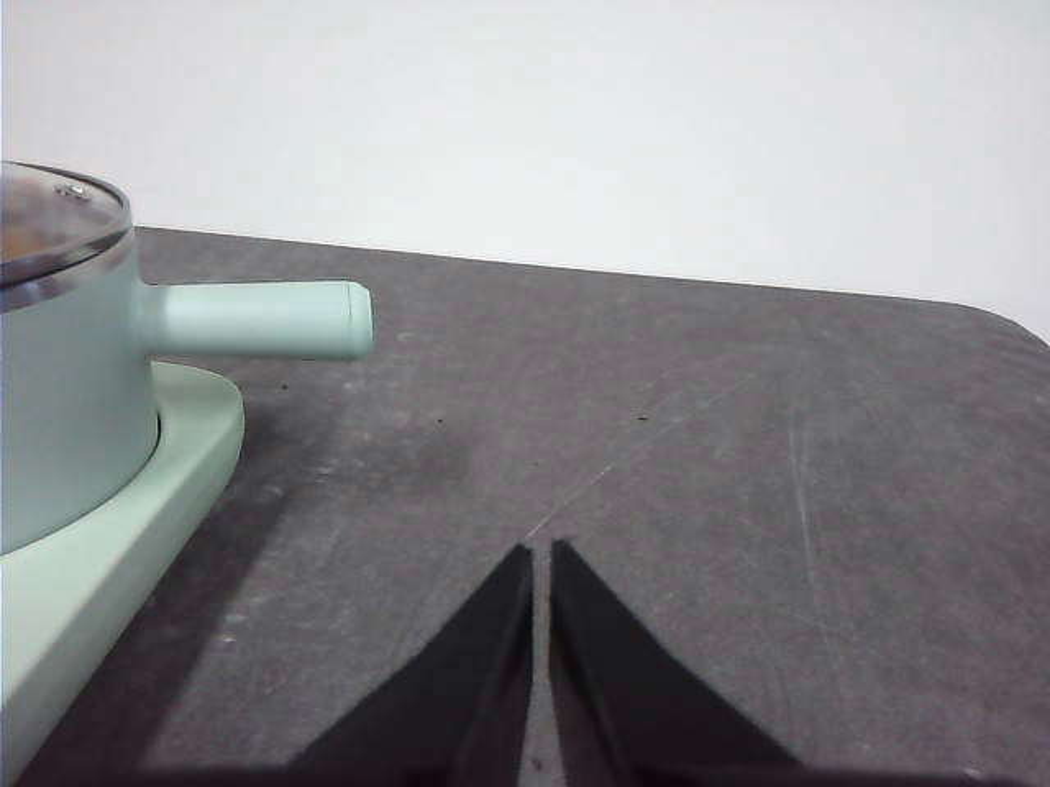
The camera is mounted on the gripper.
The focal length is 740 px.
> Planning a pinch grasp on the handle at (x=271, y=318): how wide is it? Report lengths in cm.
Approximately 2.8 cm.
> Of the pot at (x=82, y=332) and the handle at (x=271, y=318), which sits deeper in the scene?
The handle.
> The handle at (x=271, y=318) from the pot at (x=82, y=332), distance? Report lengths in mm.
Approximately 62 mm.
